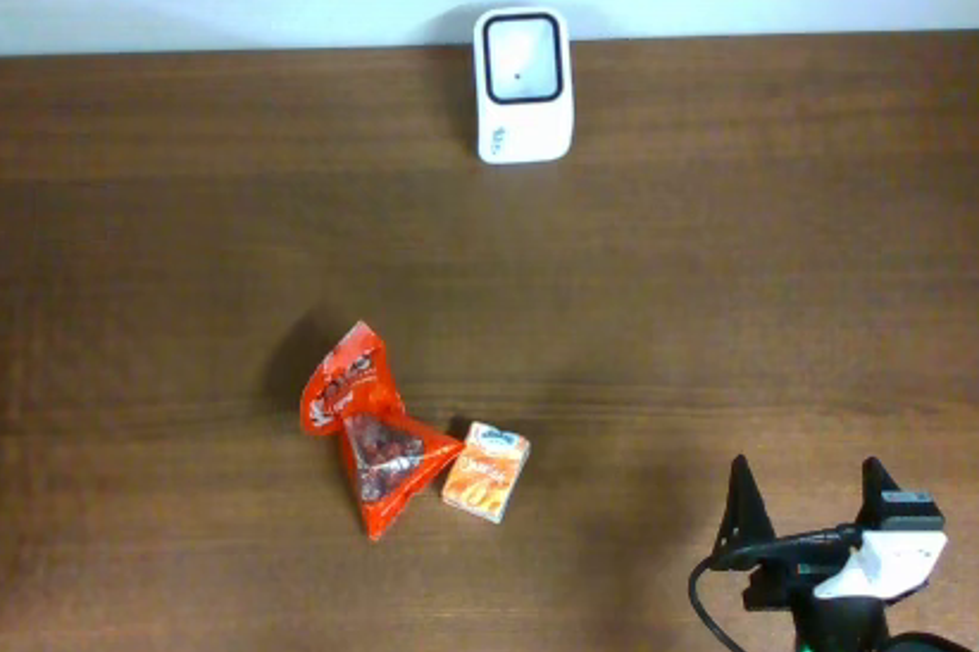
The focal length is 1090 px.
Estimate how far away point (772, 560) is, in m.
0.707
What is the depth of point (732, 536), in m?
0.754
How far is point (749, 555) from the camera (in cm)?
70.8
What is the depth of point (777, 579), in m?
0.695
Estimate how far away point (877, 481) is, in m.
0.762
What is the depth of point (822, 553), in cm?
70.0
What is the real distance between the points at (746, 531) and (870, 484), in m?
0.132
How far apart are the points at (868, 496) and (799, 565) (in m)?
0.116
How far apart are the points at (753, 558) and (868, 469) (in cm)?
12.8
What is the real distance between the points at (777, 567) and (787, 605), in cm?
6.0
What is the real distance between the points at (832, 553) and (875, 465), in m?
0.098
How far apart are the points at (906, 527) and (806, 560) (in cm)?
8.7
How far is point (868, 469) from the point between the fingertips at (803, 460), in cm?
4.8
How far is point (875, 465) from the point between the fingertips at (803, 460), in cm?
4.9
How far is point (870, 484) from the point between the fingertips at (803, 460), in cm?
5.1
